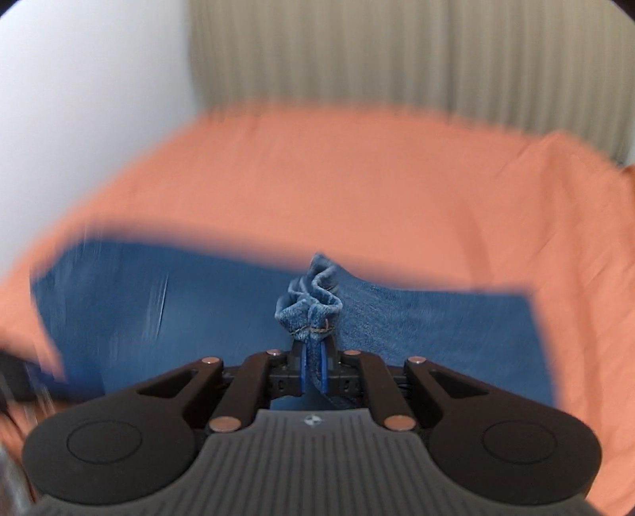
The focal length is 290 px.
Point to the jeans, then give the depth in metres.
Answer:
(417,329), 0.295 metres

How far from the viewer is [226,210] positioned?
48.2 cm

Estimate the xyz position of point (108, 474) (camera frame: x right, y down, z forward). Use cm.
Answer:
(-3.9, 3.8, 3.7)

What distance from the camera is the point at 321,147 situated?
0.641 meters

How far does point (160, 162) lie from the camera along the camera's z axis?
0.684 m

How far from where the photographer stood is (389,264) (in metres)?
0.373

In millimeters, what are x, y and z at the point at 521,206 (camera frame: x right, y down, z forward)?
(388, -122, 441)

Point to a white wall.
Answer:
(79, 79)

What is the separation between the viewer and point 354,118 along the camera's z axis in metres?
0.792

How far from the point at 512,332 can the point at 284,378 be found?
1.015ft

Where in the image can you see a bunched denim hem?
(313, 301)

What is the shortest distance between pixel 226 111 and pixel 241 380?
176.0cm

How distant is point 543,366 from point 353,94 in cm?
137.7

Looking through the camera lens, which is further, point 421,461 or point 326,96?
point 326,96

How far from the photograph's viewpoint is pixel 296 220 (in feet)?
1.473

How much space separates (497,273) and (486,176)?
29.2cm

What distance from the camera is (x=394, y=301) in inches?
12.47

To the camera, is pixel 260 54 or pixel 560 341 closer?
pixel 560 341

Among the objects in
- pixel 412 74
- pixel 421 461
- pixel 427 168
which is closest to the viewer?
pixel 421 461

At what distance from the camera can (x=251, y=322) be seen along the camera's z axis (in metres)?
0.308
